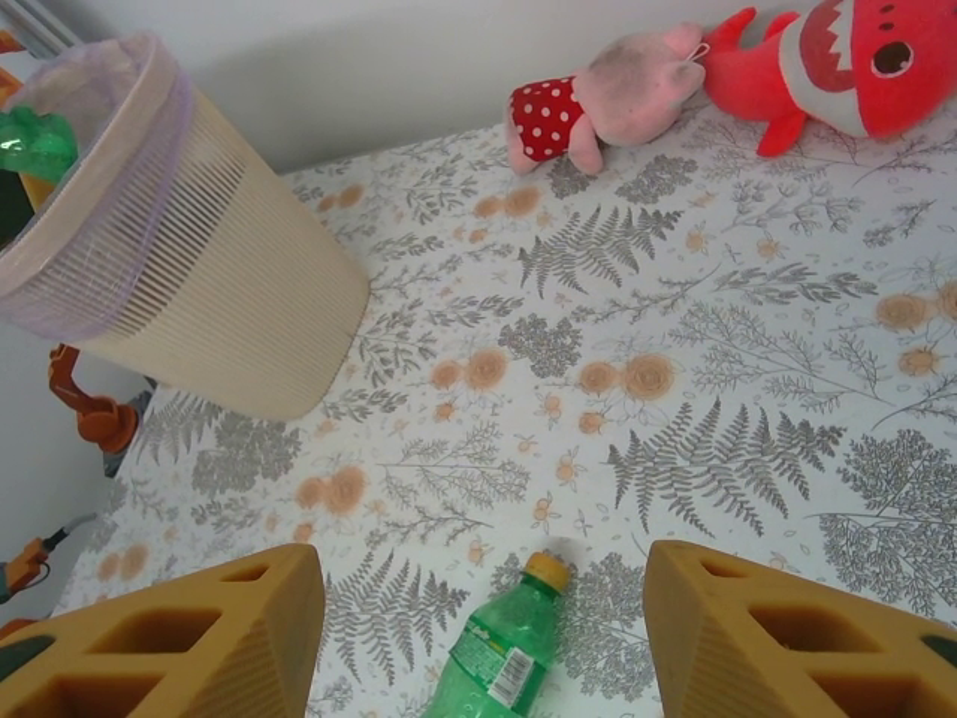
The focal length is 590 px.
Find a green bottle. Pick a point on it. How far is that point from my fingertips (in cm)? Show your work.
Where the fingertips would meet: at (483, 572), depth ~ 9.4 cm
Green bottle: at (503, 654), depth ~ 36.1 cm
Ahead = object depth - fingertip depth = 36.1 - 9.4 = 26.7 cm
Right of the fingertips ~ 1.4 cm
Down from the fingertips ~ 14.9 cm
Straight-line distance = sqrt(ahead**2 + right**2 + down**2) = sqrt(26.7**2 + 1.4**2 + 14.9**2) = 30.6 cm
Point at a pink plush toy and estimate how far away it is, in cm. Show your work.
Position in the image: (622, 100)
Edge pixels: (509, 154), (697, 63)
Span in pixels = sqrt((697 - 509)**2 + (154 - 63)**2) = 209 px
True span ~ 19.3 cm
Depth = focal length * true span / span in pixels = 590 * 19.3 / 209 = 54.5 cm
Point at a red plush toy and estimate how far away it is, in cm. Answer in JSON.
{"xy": [859, 66], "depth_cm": 41.6}
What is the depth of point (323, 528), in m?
0.538
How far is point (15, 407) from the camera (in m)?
0.697
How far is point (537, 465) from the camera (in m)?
0.471
